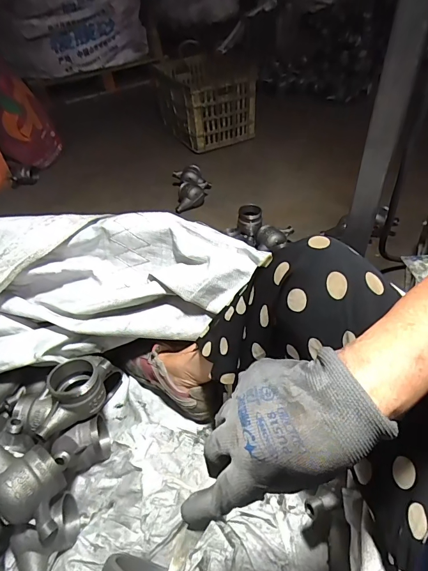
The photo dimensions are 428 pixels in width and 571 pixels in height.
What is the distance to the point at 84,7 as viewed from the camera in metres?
1.810

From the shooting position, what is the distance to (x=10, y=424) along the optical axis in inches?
23.10

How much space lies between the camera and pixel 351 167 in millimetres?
1770

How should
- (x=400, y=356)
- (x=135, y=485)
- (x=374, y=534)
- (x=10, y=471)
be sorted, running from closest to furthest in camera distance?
(x=400, y=356) < (x=374, y=534) < (x=10, y=471) < (x=135, y=485)

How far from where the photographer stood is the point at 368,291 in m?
0.382

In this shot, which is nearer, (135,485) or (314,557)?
(314,557)

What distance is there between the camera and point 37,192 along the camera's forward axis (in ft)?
5.243

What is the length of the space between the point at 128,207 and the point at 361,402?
140.3 cm

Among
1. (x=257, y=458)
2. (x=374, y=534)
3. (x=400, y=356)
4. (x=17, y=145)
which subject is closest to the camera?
(x=257, y=458)

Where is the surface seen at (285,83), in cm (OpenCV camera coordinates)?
(33.6, -95.0, 172.4)

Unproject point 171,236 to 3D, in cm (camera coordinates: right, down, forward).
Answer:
(-7.7, -8.9, 66.4)

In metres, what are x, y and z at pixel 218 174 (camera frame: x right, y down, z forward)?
(0.019, -0.450, 1.477)

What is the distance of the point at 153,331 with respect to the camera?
2.150 ft

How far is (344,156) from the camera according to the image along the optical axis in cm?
175.3

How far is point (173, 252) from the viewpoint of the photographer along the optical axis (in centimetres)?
68.0

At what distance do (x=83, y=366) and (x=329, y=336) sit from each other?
44.5 centimetres

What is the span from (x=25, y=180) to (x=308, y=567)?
1632 mm

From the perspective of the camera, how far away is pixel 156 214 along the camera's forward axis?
2.220 feet

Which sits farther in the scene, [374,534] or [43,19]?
[43,19]

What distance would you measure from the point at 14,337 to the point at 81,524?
0.350 meters

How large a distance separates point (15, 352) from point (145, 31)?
2031 millimetres

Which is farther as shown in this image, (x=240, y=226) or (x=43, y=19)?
(x=43, y=19)

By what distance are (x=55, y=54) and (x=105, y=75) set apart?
27.3 cm
